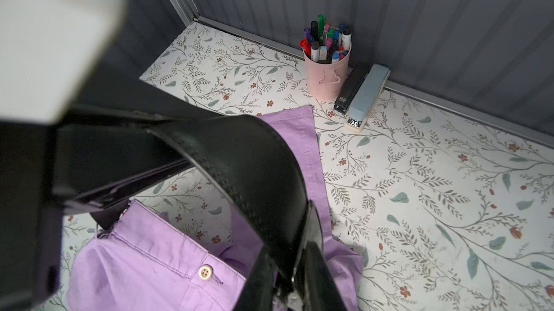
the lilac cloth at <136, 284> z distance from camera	246 mm
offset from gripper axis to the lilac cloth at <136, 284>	Left by 177 mm / down by 168 mm
